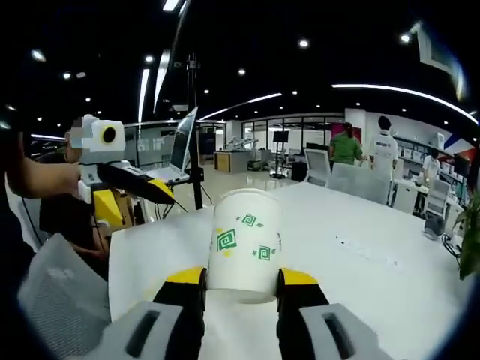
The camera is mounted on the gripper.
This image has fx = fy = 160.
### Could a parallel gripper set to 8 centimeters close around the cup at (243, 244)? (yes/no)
Yes

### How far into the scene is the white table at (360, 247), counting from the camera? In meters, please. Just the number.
0.36

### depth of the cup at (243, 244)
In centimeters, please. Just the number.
10

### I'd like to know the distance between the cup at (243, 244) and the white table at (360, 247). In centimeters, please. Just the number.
46

